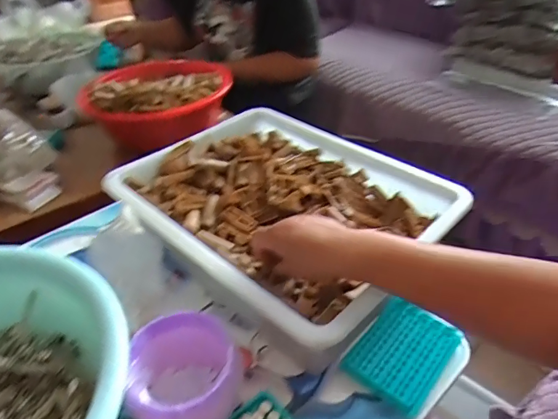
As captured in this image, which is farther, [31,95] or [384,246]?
[31,95]

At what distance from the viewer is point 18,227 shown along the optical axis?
2.555 ft

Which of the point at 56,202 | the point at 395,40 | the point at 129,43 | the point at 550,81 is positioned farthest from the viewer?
the point at 395,40

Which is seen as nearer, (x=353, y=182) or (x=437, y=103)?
(x=353, y=182)

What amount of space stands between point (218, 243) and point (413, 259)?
24.8cm

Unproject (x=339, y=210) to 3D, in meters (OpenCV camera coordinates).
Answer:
(0.082, 0.001, 0.583)

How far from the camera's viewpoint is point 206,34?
50.91 inches

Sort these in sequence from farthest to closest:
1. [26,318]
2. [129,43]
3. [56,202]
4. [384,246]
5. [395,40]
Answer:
[395,40]
[129,43]
[56,202]
[26,318]
[384,246]

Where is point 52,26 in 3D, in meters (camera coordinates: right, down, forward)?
(-0.746, -0.602, 1.417)

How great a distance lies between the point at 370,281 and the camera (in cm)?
43.0

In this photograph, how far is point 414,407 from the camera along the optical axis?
457 millimetres

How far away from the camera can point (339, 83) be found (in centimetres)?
134.8

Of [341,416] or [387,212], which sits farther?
[387,212]

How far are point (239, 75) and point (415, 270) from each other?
1.123 meters

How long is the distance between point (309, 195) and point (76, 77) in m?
0.758

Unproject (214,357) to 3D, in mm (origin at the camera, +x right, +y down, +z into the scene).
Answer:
(-74, 171, 496)

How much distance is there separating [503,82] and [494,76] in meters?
0.031

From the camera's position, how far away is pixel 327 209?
57.5 centimetres

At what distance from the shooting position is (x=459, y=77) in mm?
1258

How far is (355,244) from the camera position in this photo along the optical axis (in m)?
0.426

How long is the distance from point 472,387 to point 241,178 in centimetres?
65.0

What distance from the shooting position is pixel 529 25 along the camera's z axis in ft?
3.369

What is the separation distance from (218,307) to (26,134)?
55.8cm
